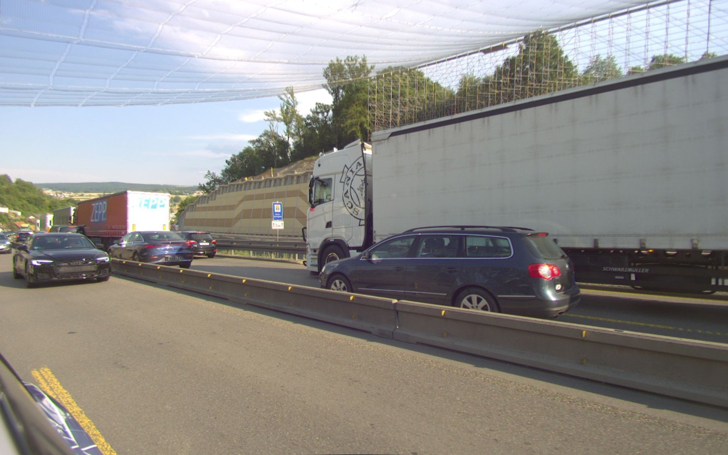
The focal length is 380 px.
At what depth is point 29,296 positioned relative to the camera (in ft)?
28.7

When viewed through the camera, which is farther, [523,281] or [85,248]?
[85,248]

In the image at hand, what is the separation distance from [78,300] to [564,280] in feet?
30.1

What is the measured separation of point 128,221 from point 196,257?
1302 cm

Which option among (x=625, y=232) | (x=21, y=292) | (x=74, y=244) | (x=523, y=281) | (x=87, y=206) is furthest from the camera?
(x=87, y=206)

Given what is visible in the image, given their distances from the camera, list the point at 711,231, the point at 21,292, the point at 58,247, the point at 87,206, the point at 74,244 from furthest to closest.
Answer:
the point at 87,206
the point at 74,244
the point at 58,247
the point at 21,292
the point at 711,231

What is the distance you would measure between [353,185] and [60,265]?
346 inches

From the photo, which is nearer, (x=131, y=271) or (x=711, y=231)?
(x=711, y=231)

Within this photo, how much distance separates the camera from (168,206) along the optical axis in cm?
2533

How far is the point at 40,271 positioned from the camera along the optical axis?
1067cm

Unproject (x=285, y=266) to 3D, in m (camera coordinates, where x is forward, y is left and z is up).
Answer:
(16.03, 3.10, -1.65)

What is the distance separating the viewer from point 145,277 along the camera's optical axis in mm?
11166

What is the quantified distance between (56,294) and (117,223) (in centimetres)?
1835

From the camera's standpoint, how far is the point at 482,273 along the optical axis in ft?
17.2

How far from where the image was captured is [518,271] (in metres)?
4.97

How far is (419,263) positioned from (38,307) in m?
7.39

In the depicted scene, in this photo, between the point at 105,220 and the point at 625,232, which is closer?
the point at 625,232

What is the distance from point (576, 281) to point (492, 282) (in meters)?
1.01

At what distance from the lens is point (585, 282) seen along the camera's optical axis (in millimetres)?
4538

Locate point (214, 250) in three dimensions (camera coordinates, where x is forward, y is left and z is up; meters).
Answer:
(20.36, 7.73, -1.27)

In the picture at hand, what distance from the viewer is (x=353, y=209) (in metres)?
10.5

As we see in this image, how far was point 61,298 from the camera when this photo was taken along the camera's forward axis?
8423 mm

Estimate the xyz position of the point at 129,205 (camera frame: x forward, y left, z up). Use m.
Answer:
(23.80, 14.42, 1.29)
